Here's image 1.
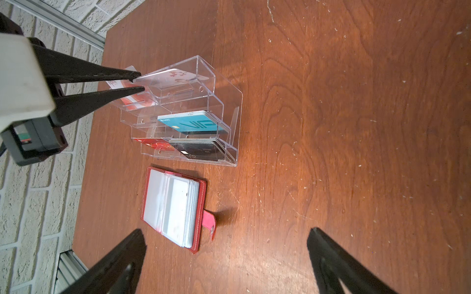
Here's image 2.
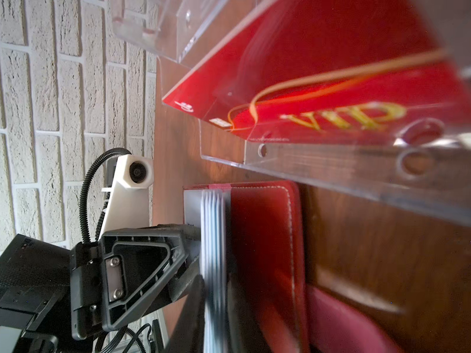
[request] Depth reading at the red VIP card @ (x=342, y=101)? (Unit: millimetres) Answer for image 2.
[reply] 50 mm
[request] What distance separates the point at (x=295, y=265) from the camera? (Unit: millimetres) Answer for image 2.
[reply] 83 mm
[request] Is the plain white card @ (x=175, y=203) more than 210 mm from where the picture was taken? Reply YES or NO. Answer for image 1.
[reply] YES
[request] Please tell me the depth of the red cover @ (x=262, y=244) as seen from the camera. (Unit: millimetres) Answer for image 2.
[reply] 96 mm
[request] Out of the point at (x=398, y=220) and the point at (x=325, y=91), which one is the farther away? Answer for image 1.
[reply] the point at (x=325, y=91)
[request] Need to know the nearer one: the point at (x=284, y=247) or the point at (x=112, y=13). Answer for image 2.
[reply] the point at (x=284, y=247)
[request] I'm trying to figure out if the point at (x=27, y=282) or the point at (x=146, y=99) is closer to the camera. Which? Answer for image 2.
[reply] the point at (x=27, y=282)
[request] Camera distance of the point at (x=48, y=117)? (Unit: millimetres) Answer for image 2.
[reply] 401 mm
